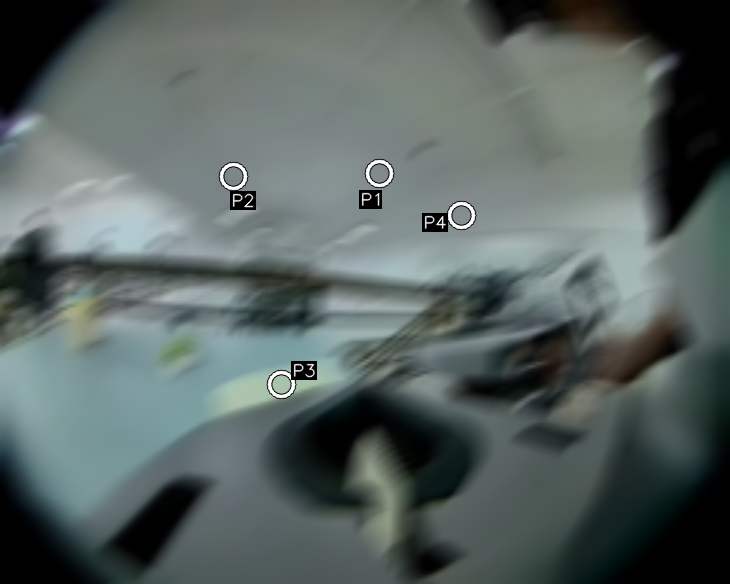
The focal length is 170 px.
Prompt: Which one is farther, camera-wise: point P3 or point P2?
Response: point P2

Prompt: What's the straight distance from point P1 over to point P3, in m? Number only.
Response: 4.12

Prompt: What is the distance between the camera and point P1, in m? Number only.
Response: 3.28

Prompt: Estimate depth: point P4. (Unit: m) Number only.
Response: 3.29

